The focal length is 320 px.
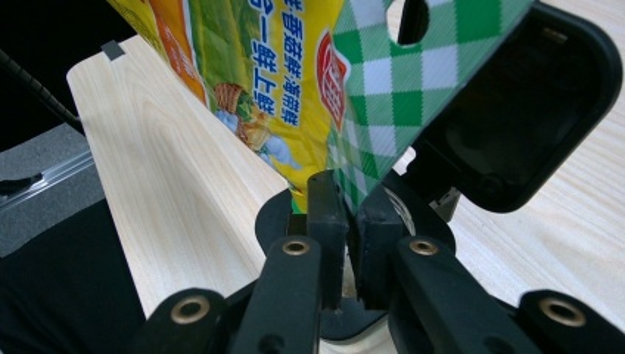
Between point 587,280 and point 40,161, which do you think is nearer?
point 587,280

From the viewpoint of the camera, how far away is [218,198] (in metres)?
0.263

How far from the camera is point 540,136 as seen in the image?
0.314 feet

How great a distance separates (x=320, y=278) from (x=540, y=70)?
0.083 meters

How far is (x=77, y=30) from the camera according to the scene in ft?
3.205

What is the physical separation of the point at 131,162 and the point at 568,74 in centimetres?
32.4

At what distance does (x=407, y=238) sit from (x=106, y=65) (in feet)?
1.528

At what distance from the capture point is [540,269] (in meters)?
0.197

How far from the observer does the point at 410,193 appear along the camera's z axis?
14.9cm

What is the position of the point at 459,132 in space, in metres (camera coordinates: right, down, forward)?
(0.057, -0.018, 0.123)

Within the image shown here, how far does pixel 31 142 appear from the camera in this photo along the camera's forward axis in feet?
4.342

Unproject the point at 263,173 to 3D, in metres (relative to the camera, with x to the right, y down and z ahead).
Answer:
(-0.040, -0.004, 0.270)

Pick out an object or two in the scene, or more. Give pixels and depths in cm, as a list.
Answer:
- black lid [515,111]: 10.0 cm

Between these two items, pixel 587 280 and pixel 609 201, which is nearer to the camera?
pixel 587 280

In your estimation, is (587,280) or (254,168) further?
(254,168)

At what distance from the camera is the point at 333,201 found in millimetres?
88

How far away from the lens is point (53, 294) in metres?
0.327

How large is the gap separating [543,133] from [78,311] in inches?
16.04
